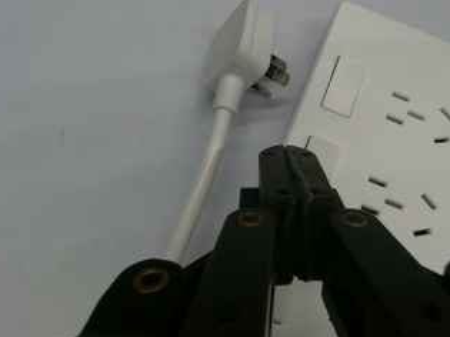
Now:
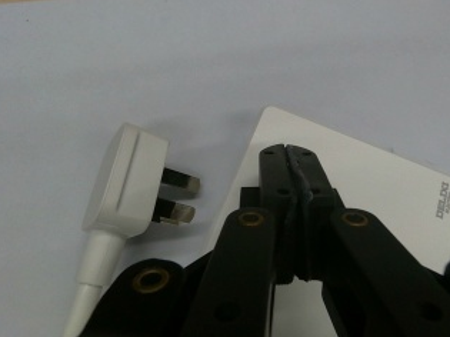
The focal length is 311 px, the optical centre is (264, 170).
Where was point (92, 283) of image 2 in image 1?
[229, 108]
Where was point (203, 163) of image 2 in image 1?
[285, 56]
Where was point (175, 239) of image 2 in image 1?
[267, 109]
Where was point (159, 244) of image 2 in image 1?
[253, 113]
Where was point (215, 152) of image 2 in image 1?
[294, 48]
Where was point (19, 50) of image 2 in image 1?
out of view
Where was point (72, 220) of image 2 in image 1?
[187, 92]
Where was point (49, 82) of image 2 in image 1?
out of view
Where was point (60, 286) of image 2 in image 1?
[182, 137]
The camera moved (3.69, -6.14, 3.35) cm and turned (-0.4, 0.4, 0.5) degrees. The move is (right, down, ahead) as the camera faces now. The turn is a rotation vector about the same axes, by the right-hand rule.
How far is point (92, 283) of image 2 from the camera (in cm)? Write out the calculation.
Same point in image 1: (229, 108)
Lens distortion: small
Corrected for the turn = (229, 108) rotated by (0.4, -0.4, -0.5) degrees = (226, 106)
Parallax in y = 106 − 283 = -177 px
Pixels from centre = 106 − 170 = -64 px
Depth = (focal length × move down − pixels from centre × move ahead) / parallax = (311 × (-6.14) − (-64) × 3.35) / (-177) = (-1909.54 − (-214.4)) / (-177) = -1695.14 / (-177) = 9.6 cm
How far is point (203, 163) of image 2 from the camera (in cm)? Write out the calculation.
Same point in image 1: (285, 56)
Lens distortion: small
Corrected for the turn = (285, 56) rotated by (0.4, -0.4, -0.5) degrees = (282, 53)
Parallax in y = 53 − 163 = -110 px
Pixels from centre = 53 − 170 = -117 px
Depth = (focal length × move down − pixels from centre × move ahead) / parallax = (311 × (-6.14) − (-117) × 3.35) / (-110) = (-1909.54 − (-391.95)) / (-110) = -1517.59 / (-110) = 13.8 cm
